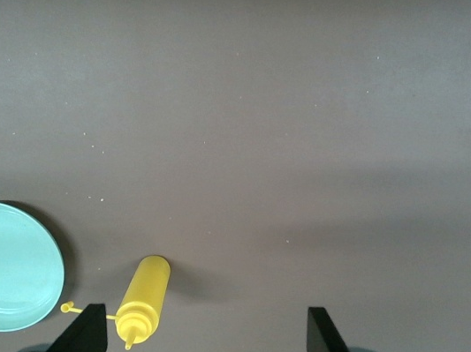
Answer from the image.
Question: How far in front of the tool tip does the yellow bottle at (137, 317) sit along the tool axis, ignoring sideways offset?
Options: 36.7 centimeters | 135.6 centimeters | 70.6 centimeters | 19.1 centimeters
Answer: 19.1 centimeters

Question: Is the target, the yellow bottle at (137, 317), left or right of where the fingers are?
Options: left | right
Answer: left

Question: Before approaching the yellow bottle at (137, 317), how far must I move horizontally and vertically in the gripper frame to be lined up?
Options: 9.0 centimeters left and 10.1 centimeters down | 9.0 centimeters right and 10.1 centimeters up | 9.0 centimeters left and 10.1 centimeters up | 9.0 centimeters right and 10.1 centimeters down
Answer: 9.0 centimeters left and 10.1 centimeters down

